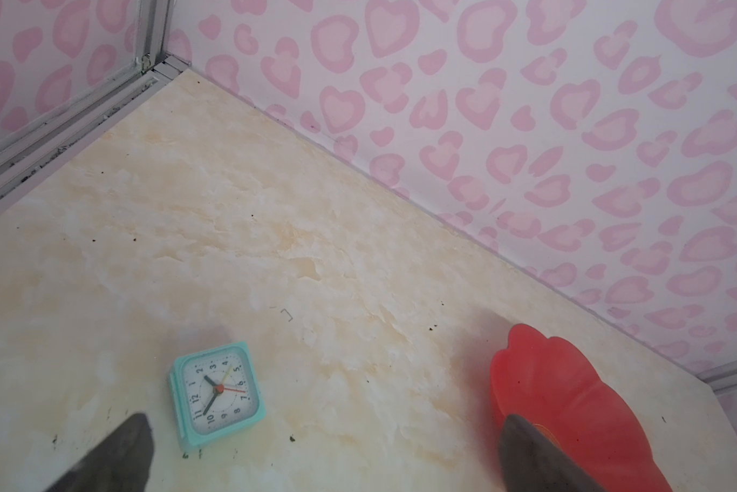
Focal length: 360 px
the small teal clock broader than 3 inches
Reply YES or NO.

NO

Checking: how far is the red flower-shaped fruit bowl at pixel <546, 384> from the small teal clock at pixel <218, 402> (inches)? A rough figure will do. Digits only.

17

